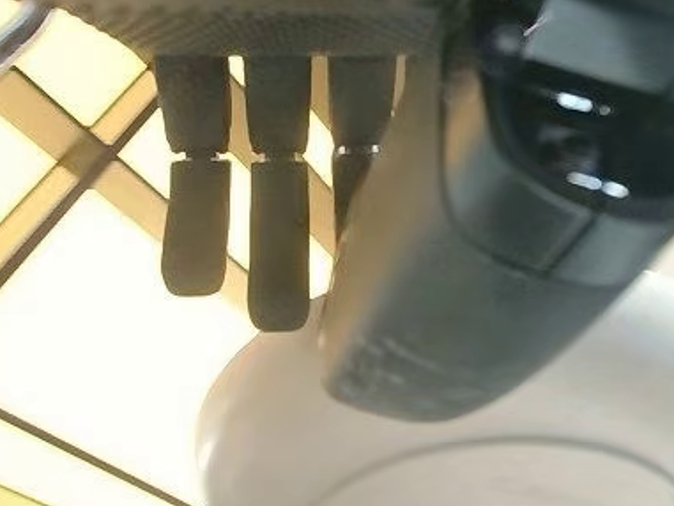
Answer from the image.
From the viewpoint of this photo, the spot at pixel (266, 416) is 129 mm away.
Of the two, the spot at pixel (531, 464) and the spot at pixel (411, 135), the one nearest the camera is the spot at pixel (411, 135).
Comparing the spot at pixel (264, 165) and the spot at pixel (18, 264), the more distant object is the spot at pixel (18, 264).
